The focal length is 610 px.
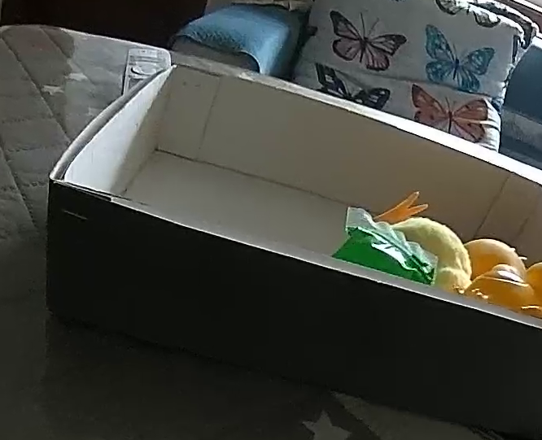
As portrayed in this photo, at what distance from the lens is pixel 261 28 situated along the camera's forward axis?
4.712ft

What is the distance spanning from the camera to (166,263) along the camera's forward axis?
243 millimetres

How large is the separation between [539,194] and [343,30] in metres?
1.35

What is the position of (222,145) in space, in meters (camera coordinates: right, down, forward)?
(-0.033, -0.052, 0.418)

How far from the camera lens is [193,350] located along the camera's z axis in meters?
0.27

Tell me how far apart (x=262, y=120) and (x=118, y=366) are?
0.683 feet

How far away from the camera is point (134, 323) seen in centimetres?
26.2

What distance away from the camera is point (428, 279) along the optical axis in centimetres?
27.8

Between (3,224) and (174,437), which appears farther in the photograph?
(3,224)

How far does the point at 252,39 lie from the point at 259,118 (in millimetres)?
1021

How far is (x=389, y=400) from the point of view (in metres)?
0.27

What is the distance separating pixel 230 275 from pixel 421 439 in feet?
0.39

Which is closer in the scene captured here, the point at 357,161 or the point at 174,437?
the point at 174,437

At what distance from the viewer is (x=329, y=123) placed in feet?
1.33

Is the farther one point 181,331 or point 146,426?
point 181,331

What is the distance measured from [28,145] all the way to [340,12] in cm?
138.9

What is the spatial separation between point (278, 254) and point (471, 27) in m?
1.58

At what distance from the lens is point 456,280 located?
11.27 inches

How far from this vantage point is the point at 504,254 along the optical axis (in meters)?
0.33

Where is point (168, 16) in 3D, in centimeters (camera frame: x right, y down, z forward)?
(-40.4, -80.5, 226.4)

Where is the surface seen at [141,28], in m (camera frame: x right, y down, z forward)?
(-0.517, -0.776, 2.309)

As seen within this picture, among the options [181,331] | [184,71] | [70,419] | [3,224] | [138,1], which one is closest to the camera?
[70,419]

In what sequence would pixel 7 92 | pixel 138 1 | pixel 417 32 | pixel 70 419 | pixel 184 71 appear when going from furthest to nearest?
1. pixel 138 1
2. pixel 417 32
3. pixel 7 92
4. pixel 184 71
5. pixel 70 419
